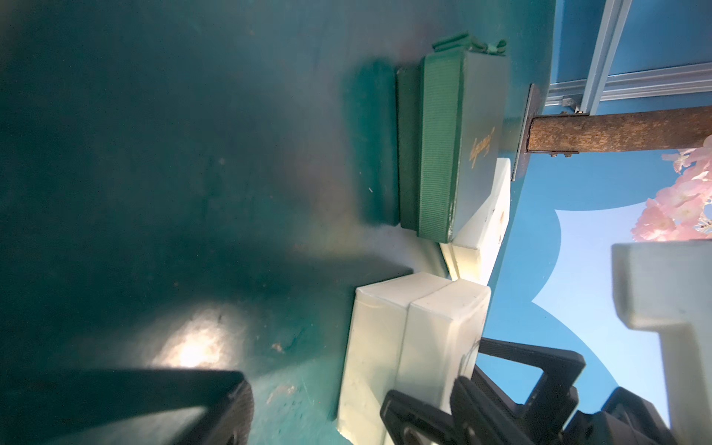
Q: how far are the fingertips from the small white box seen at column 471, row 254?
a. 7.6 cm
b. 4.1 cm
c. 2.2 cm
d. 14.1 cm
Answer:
d
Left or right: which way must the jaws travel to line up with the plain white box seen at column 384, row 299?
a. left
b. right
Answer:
b
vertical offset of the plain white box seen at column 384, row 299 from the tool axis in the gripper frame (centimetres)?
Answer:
0.5 cm up
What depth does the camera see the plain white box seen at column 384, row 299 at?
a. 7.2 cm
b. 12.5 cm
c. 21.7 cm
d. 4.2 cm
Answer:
b
